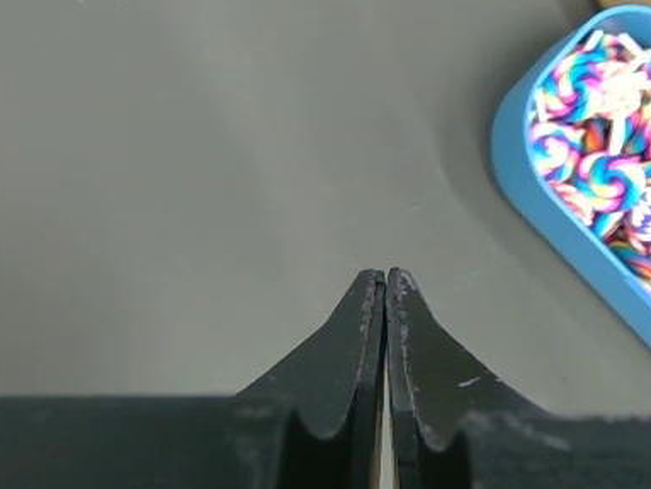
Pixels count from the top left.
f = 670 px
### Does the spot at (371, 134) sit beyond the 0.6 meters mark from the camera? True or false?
false

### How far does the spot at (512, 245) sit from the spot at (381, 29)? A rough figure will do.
~0.11 meters

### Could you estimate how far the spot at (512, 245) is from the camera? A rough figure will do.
~0.30 meters

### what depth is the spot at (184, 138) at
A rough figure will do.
~0.27 meters

